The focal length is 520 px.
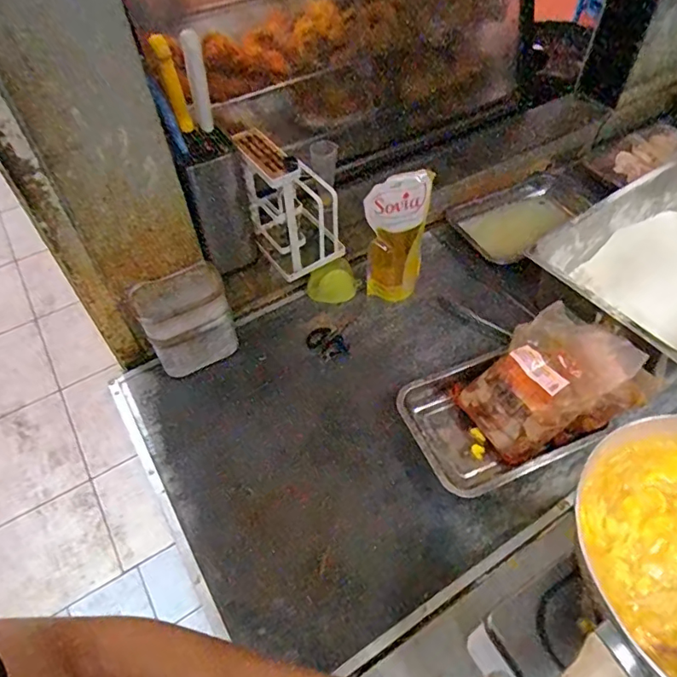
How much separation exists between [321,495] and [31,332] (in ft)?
5.33

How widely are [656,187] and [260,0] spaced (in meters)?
0.85

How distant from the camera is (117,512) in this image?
5.084 feet

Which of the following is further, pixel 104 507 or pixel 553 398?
pixel 104 507

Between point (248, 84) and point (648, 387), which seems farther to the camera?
point (248, 84)

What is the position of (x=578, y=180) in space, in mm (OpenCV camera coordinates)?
(613, -404, 1338)

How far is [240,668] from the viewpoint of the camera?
393 millimetres

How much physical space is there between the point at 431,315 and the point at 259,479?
1.421 ft

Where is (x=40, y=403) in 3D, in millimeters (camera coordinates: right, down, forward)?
(-1013, 222, 1782)

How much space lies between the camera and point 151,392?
883mm

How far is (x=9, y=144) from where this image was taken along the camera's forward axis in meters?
0.59

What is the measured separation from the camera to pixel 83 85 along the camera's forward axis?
516 millimetres

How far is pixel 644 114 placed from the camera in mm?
1374

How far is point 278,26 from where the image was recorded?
98.0 centimetres

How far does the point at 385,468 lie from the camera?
0.80m

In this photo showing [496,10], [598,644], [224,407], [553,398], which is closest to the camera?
[598,644]

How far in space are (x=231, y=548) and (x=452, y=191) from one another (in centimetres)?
88.1

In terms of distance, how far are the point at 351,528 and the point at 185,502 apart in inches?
9.81

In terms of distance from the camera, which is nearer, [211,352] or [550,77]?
[211,352]

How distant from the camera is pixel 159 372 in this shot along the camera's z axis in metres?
0.90

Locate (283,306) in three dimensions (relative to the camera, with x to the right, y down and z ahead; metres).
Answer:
(-0.106, -0.062, 1.014)

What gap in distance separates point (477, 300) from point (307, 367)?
0.35 meters

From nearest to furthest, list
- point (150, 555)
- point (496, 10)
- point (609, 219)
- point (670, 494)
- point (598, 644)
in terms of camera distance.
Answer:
point (598, 644), point (670, 494), point (609, 219), point (496, 10), point (150, 555)
